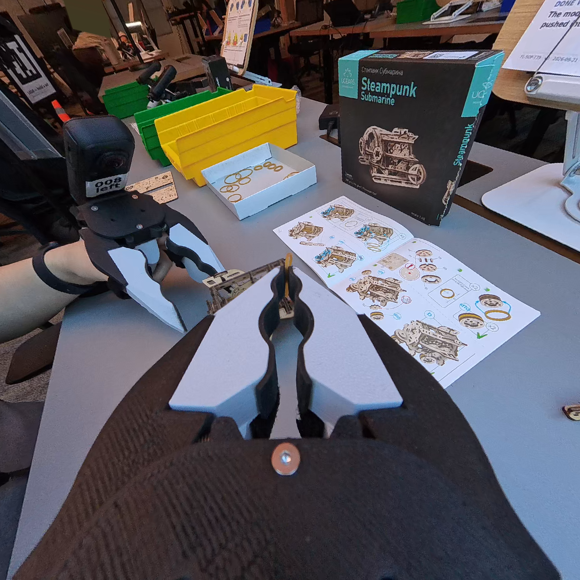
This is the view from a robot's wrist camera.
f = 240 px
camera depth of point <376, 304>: 27 centimetres.
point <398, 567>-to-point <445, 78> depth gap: 19 centimetres.
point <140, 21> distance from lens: 342 centimetres.
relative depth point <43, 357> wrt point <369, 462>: 40 centimetres.
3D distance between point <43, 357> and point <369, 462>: 62 centimetres.
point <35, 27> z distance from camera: 408 centimetres.
